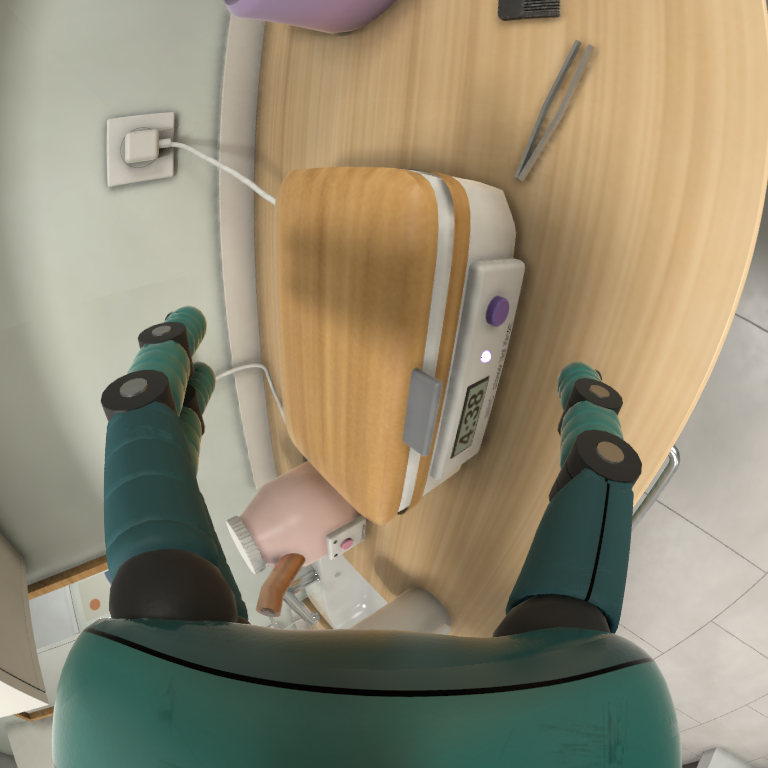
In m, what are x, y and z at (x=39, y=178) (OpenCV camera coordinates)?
(-0.382, -0.228, 0.225)

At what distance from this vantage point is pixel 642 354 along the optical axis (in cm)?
15.3

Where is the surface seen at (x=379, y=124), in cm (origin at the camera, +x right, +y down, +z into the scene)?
(-0.3, -20.0, 23.1)

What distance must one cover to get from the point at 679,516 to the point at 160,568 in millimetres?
1295

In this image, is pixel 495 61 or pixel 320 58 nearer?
pixel 495 61

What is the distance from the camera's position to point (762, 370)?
55.8 cm

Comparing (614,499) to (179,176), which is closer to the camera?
(614,499)

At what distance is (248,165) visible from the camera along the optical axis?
1.277ft

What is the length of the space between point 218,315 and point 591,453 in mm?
504

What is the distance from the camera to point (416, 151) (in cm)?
21.7

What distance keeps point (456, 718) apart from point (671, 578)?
4.764 ft

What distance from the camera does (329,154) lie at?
28.4 cm

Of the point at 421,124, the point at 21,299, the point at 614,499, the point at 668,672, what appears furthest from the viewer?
the point at 668,672

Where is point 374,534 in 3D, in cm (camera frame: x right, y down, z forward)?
(-1.2, 19.3, 44.0)

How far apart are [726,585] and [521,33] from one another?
58.11 inches

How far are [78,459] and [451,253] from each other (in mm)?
565

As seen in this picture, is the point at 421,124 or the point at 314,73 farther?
the point at 314,73

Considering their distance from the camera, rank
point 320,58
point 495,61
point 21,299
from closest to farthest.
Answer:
point 495,61 < point 320,58 < point 21,299

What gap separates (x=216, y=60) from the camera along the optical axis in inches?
11.37

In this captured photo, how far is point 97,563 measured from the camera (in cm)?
45.5

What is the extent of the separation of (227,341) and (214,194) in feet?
0.705

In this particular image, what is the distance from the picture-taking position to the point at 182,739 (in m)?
0.016

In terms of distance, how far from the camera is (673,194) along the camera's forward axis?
11.4 centimetres
